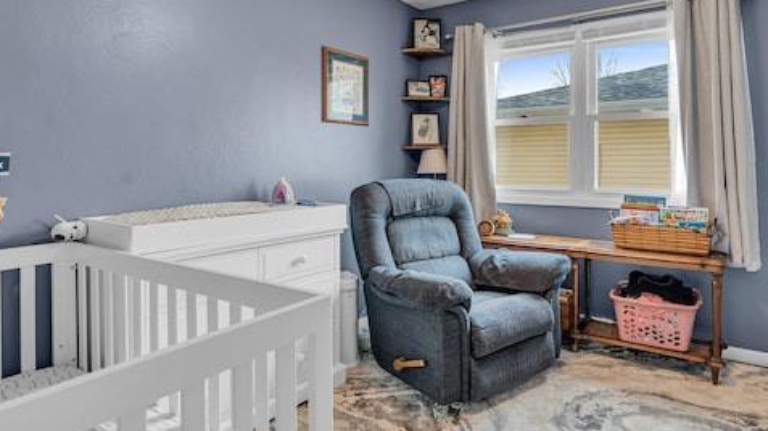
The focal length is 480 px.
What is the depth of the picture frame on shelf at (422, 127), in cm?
382.4
